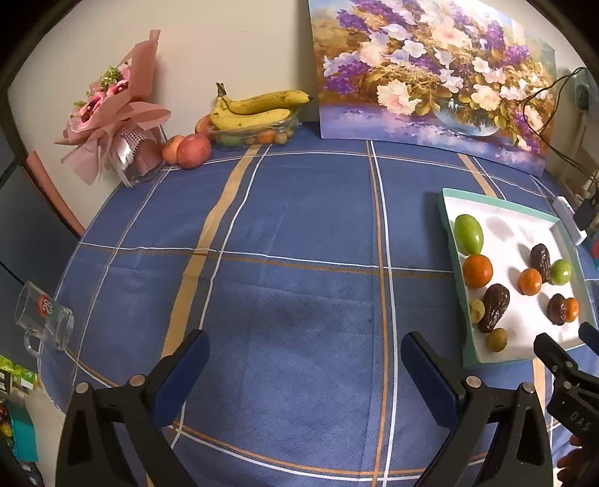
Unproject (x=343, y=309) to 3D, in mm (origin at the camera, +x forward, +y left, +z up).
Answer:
(222, -40, -46)

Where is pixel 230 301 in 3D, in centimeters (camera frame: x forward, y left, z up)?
(23.9, 7.9, -4.2)

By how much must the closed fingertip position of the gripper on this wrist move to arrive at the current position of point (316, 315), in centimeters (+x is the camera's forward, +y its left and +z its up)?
(9.1, -1.4, -1.7)

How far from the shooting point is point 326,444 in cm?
15.2

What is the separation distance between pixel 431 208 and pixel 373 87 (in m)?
0.254

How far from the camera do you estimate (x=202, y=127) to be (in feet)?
1.376

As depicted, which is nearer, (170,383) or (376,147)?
(170,383)

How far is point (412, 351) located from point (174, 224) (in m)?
0.356

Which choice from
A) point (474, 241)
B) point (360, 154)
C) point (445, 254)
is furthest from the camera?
point (360, 154)

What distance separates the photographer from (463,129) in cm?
32.3

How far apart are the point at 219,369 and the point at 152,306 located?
0.128 m

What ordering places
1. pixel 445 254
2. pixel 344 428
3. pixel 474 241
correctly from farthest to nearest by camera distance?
pixel 445 254 > pixel 474 241 > pixel 344 428

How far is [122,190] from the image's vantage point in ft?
1.419

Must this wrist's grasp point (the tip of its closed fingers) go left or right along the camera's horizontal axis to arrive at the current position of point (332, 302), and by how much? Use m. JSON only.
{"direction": "right", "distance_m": 0.030}

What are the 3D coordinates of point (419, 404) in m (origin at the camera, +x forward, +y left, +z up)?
(0.161, -0.106, -0.128)

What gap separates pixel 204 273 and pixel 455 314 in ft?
0.958

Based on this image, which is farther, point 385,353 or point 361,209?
point 361,209

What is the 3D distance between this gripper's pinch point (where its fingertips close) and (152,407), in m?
0.093

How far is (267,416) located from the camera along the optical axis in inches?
6.73

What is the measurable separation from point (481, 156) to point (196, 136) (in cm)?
61.6

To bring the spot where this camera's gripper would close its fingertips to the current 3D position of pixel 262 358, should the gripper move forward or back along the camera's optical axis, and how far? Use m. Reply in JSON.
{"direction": "forward", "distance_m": 0.072}

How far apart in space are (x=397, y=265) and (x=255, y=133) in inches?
14.41

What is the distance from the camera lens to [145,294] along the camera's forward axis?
0.255m

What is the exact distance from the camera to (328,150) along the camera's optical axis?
1.252 feet

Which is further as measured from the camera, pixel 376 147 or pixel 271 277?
pixel 376 147

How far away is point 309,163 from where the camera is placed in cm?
36.2

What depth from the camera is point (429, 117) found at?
0.331 meters
